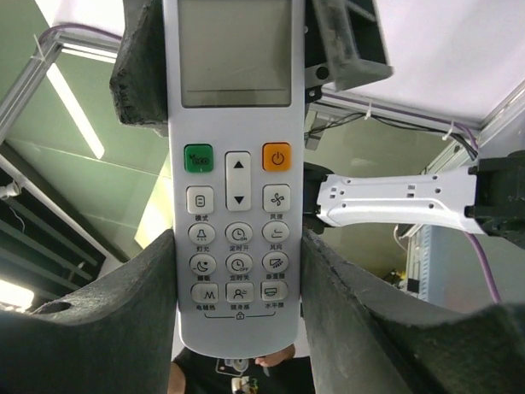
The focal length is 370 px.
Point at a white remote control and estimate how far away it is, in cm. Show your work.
Position in the image: (232, 22)
Edges: (172, 170), (302, 170)
Span in the image = 302 - 172 = 130 px
Actual span ≈ 4.4 cm
Depth = focal length * actual span / span in the image = 370 * 4.4 / 130 = 12.5 cm
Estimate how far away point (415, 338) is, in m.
0.048
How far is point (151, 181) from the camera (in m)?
1.977
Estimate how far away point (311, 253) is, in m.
0.115
